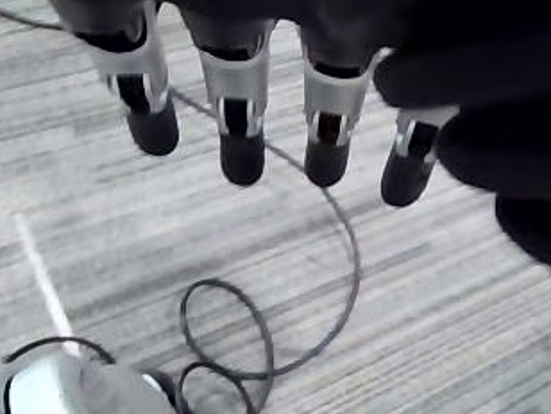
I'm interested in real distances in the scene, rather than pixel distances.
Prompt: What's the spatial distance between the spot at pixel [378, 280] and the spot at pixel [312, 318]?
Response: 86 millimetres.

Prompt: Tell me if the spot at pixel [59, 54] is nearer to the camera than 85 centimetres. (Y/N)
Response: Y.

